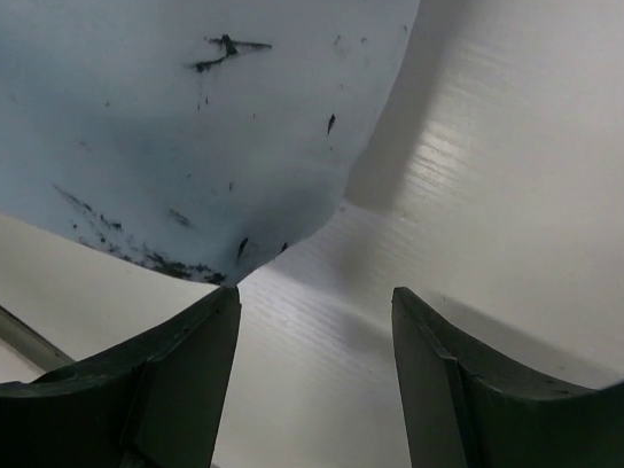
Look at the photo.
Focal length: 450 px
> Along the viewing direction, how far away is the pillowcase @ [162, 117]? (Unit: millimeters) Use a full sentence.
The distance from the camera to the pillowcase @ [162, 117] is 97mm.
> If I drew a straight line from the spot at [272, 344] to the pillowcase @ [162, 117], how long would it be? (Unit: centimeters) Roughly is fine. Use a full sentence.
The estimated distance from the pillowcase @ [162, 117] to the spot at [272, 344] is 12cm.
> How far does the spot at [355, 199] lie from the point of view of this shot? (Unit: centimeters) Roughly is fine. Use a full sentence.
Looking through the camera, the spot at [355, 199] is about 18cm away.
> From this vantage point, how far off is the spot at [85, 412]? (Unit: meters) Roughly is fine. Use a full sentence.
The range from the camera to the spot at [85, 412] is 0.06m.
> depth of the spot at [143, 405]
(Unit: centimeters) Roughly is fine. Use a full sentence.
From the viewpoint of this photo, the spot at [143, 405] is 8cm away.
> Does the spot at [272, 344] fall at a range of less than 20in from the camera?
Yes.
